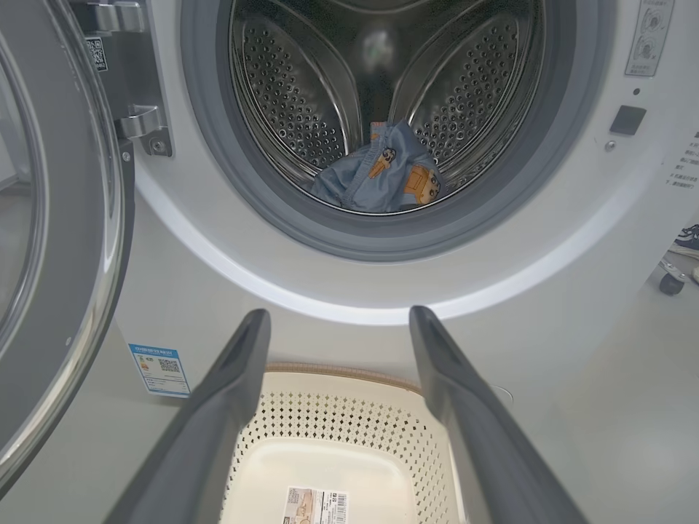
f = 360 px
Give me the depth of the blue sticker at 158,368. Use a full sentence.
The blue sticker at 158,368 appears at a camera distance of 446 millimeters.
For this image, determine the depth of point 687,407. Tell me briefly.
Along the camera's viewing axis, point 687,407 is 600 millimeters out.
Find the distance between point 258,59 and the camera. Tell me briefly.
The image puts point 258,59 at a depth of 512 millimeters.
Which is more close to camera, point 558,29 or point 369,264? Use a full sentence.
Checking point 558,29 against point 369,264, the one with less depth is point 558,29.
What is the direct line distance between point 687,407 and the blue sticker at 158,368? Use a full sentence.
distance from point 687,407 to the blue sticker at 158,368 is roughly 839 millimeters
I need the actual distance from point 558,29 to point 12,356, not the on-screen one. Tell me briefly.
Going straight from point 558,29 to point 12,356 covers 383 millimeters.
